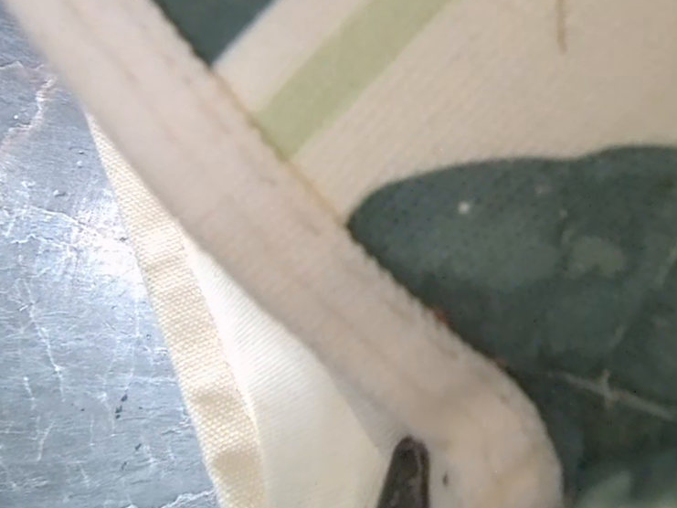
Is the distance from the camera to point <59, 225> smaller than the distance from the camera to point <203, 145>? (yes/no) No
Is the distance from the camera to point <27, 439> smaller than the distance from the camera to point <656, 58>? (yes/no) No
Is the distance from the camera to point <155, 66> smaller than the distance from the camera to point <5, 498>? (yes/no) Yes
